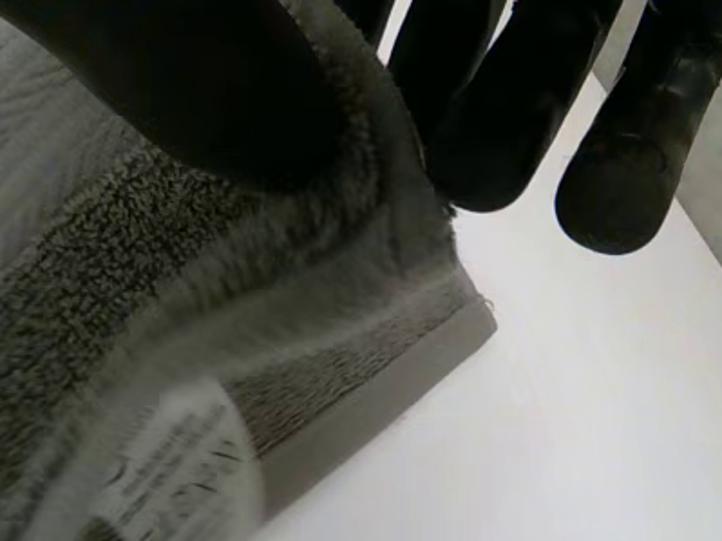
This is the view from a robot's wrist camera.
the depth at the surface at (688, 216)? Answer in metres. Approximately 0.615 metres.
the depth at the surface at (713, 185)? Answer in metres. Approximately 0.598 metres.
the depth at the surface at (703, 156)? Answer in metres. Approximately 0.598 metres.
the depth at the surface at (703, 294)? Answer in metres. Approximately 0.555 metres.
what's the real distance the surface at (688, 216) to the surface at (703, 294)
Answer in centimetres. 9.2 centimetres or so.
